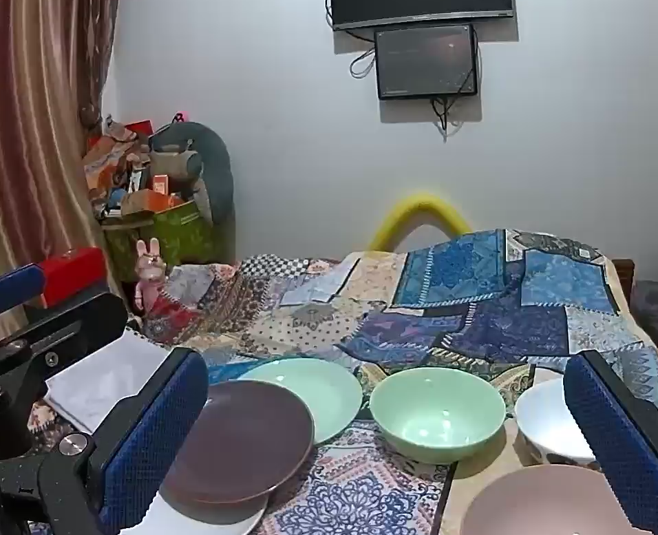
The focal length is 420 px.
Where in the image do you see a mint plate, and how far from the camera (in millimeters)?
[313,385], 579 millimeters

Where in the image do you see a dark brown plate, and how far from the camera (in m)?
[238,441], 0.464 m

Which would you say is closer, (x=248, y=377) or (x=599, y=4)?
(x=248, y=377)

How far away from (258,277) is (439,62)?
3.407ft

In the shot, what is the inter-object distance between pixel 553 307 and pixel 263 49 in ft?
5.445

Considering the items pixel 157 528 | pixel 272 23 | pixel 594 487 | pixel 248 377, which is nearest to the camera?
pixel 594 487

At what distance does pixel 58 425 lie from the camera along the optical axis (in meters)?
0.736

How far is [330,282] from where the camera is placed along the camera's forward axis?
1052mm

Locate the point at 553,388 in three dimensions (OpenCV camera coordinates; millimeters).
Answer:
(253, 145, 428)

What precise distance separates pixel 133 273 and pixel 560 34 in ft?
6.767

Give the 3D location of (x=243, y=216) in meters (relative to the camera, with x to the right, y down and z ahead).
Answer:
(-0.422, -0.246, 2.066)

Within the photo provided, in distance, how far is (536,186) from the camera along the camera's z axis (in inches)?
61.20

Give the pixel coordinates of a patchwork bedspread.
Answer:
(341,531)

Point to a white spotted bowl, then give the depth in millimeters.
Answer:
(548,421), 413 millimeters

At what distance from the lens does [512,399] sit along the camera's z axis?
0.467 metres

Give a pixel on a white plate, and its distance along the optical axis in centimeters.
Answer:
(188,534), 34.2 centimeters

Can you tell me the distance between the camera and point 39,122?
1.539 metres

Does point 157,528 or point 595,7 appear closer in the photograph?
point 157,528

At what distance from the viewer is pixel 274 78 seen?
5.839ft

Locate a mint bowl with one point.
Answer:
[438, 413]

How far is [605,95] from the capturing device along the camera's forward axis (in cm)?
131.8

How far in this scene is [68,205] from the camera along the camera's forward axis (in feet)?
5.476

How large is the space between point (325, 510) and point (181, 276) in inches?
37.96
